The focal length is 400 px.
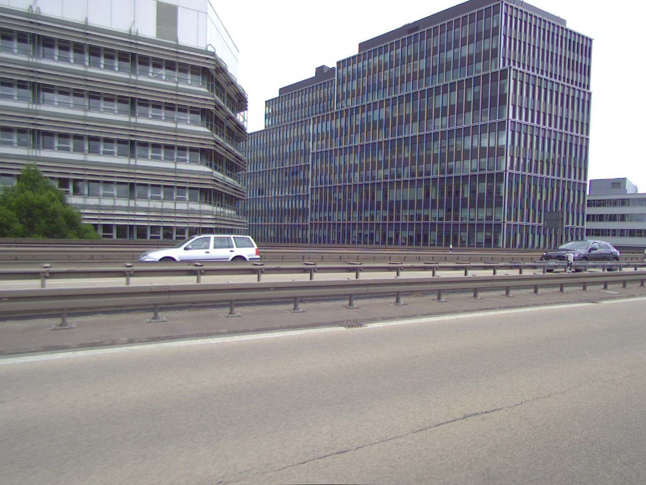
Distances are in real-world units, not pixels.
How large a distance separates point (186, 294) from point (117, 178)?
134ft

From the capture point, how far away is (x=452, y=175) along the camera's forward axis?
74.0 metres

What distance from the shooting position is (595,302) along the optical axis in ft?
34.8

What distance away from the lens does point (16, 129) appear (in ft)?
127

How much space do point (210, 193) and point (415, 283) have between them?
1528 inches

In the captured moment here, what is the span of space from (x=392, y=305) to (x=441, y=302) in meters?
1.44

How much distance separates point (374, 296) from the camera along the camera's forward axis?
31.4ft

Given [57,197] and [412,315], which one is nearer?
[412,315]

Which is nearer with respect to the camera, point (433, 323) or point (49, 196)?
point (433, 323)

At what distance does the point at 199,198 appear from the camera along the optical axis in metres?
44.8

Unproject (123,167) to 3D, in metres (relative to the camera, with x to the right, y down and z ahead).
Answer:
(-20.37, -7.38, 41.04)

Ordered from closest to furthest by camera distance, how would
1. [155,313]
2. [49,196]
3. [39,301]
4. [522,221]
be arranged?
[39,301]
[155,313]
[49,196]
[522,221]

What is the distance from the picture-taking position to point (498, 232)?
6901 centimetres

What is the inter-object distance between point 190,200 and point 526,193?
189 ft

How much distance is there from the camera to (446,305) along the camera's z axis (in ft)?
29.9

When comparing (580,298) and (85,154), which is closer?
(580,298)

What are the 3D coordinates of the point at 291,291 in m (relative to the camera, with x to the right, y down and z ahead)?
(-0.60, 0.91, 7.74)

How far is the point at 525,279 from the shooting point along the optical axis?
11.2 metres

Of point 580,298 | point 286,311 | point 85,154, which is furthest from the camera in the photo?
point 85,154

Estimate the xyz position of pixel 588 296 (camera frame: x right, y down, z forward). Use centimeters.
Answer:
(803, 155, 1188)

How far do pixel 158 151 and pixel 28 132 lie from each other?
1156 centimetres

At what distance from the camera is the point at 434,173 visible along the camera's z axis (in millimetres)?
76345

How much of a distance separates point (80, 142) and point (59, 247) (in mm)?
37168
